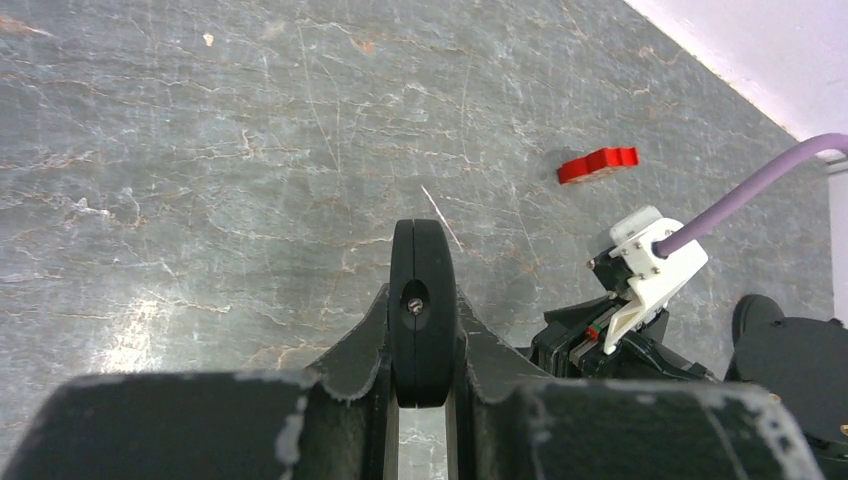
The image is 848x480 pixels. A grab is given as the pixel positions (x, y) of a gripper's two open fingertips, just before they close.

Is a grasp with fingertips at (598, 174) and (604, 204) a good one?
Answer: No

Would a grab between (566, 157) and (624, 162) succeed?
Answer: Yes

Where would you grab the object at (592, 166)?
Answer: [[593, 147], [600, 185]]

